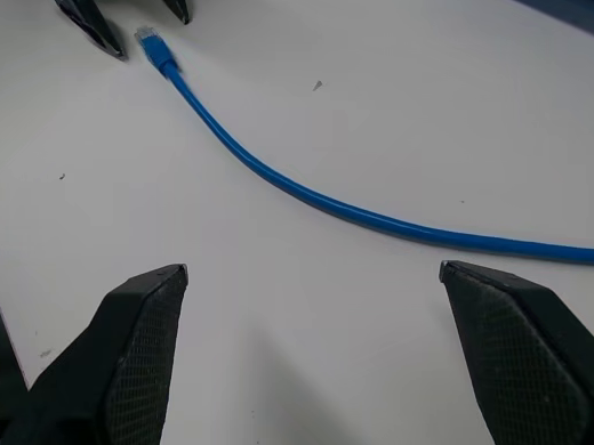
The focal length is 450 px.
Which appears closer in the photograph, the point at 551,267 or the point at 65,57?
the point at 551,267

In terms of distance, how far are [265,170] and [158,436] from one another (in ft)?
0.408

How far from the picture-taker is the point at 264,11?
251 mm

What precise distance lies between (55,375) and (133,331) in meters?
0.012

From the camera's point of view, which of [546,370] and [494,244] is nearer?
[546,370]

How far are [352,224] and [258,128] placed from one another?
68mm

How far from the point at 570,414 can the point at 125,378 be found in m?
0.061

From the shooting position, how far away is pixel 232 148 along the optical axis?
0.194 metres

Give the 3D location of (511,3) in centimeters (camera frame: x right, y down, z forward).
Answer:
(10.2, -10.5, 22.4)

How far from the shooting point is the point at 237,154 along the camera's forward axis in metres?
0.193

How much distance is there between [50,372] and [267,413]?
86mm

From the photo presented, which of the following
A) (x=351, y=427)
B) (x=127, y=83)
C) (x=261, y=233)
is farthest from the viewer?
(x=127, y=83)

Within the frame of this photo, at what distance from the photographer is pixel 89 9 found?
23.2cm

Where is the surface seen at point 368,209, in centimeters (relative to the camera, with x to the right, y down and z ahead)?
(2.7, -0.5, 17.3)

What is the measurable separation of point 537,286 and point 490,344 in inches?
0.52

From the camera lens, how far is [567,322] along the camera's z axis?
7.0 cm

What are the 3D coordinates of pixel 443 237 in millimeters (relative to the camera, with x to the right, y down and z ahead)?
(50, 5, 157)

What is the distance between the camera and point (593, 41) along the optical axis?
202 millimetres

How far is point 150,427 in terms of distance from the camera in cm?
7.1

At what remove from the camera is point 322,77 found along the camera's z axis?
0.218 meters

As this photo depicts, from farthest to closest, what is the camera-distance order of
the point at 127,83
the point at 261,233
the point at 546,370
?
the point at 127,83
the point at 261,233
the point at 546,370

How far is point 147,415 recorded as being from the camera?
0.232 feet

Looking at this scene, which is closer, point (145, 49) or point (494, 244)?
point (494, 244)
